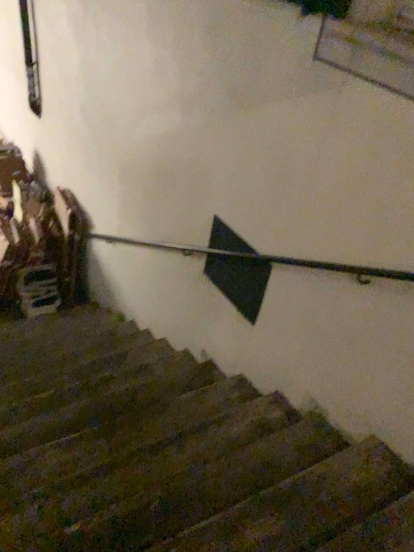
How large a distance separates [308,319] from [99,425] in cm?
130

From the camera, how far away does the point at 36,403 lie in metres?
2.92

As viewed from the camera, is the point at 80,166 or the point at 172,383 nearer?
the point at 172,383

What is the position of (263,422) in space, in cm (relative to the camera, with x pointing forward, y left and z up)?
(239, -30, -80)

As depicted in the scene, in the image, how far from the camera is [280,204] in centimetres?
236

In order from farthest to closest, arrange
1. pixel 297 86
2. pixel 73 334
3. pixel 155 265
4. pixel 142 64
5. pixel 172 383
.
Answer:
pixel 73 334, pixel 155 265, pixel 142 64, pixel 172 383, pixel 297 86

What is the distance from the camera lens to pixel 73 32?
14.0 ft

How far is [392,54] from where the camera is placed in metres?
1.64

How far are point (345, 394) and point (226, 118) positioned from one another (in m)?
1.61

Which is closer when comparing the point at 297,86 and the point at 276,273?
the point at 297,86

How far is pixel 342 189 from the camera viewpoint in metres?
1.98

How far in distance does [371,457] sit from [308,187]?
4.06ft

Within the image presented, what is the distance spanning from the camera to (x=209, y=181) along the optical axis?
9.43ft

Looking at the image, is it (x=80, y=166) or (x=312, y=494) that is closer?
(x=312, y=494)

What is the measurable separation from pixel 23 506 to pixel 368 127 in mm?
2137

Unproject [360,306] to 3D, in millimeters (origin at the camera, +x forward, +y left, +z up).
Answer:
(2061, -695, -163)

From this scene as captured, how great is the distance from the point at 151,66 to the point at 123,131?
0.78 m

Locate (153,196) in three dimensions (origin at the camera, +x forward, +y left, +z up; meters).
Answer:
(3.58, 0.42, 0.58)

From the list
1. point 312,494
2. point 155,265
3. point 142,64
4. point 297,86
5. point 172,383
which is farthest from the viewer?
point 155,265

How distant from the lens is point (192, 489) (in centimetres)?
198

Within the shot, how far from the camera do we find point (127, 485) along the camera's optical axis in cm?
203

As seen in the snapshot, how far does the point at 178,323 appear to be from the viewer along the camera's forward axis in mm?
3633

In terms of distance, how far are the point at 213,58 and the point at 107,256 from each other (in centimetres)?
265
